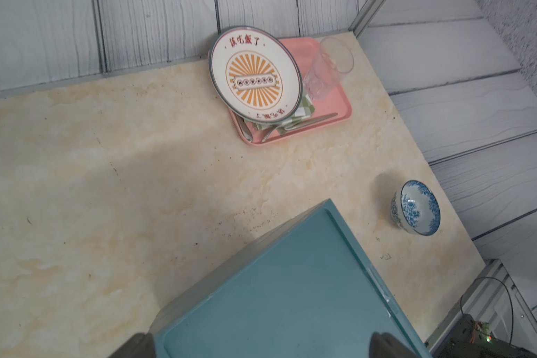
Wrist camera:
1. How far is the blue case @ (264,335) from me, looking through this camera? No need to be exact.
17 centimeters
